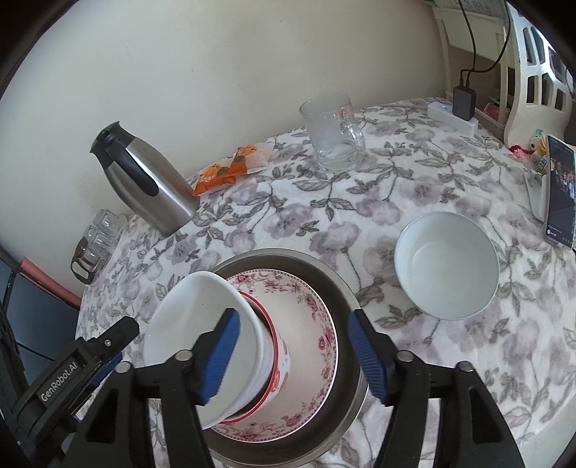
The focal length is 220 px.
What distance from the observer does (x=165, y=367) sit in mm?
65

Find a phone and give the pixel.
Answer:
(559, 190)

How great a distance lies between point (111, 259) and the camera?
19.66 inches

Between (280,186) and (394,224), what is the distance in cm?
19.6

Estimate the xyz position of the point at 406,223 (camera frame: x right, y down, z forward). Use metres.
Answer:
(0.148, -0.040, 0.258)

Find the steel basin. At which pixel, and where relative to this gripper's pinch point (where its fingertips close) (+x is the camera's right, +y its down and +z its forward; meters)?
[288,255], offset (-0.005, -0.035, 0.102)

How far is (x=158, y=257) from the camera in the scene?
402 millimetres

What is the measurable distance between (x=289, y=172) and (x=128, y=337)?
0.354 m

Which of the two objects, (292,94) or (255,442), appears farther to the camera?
(292,94)

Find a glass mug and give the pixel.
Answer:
[331, 133]

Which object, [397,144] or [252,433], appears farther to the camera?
[397,144]

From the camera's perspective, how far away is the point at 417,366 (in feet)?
0.210

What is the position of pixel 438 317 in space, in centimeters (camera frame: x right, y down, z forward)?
(12.2, 5.3, 15.0)

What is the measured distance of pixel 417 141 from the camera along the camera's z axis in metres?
0.325

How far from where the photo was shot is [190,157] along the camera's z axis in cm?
52.5

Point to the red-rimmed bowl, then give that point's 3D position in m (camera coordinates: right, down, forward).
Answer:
(277,360), at (-0.010, 0.073, 0.140)

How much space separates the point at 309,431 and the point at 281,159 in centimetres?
44.1

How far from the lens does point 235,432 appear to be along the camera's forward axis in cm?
15.1

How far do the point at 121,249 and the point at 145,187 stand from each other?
14.63 inches

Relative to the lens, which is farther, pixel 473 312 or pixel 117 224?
pixel 117 224

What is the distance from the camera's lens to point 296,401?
0.556 feet

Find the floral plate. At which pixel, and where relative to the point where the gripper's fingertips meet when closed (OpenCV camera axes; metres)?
(317,324), offset (0.023, 0.030, 0.071)
